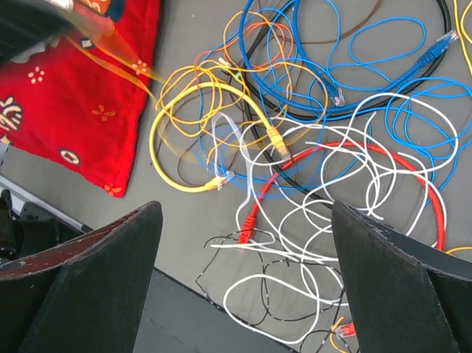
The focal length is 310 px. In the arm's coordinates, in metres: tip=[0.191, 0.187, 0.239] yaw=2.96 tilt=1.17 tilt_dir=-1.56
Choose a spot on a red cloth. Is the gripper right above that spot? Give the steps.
Red cloth: pixel (71, 113)
Spot straight below the gripper: (329, 230)
Gap right in the image ≈ -0.349 m
Gap up in the image ≈ 0.169 m
Image right, in the arm's axes = (cos(yaw), sin(yaw)) = (cos(2.96), sin(2.96)) = (-0.984, 0.181)
Image up, in the arm's axes = (-sin(yaw), cos(yaw)) = (-0.181, -0.984)
Move = gap right × image right + gap up × image up = -0.349 × (-0.984, 0.181) + 0.169 × (-0.181, -0.984) = (0.313, -0.229) m
New position = tip + move = (0.191, 0.187) + (0.313, -0.229) = (0.504, -0.042) m
Length of the move = √(0.313² + (-0.229)²) = 0.388 m
Lined up (within 0.02 m)? 0.388 ≥ 0.02, so no
